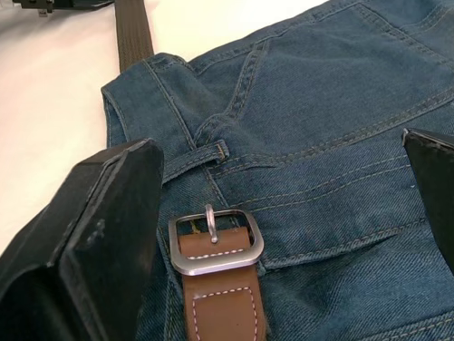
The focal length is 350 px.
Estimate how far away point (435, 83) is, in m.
0.253
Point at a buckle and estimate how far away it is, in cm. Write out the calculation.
Position in the image: (191, 266)
Endpoints: (170, 246), (258, 230)
Size in pixels = sqrt((258 - 170)**2 + (246 - 230)**2) = 89 px
Physical size ~ 3.7 cm
Depth = focal length * physical size / size in pixels = 350 * 3.7 / 89 = 14.6 cm
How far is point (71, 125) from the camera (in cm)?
27.3
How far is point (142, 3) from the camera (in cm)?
37.9
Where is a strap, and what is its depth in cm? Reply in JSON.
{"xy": [133, 34], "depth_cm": 33.8}
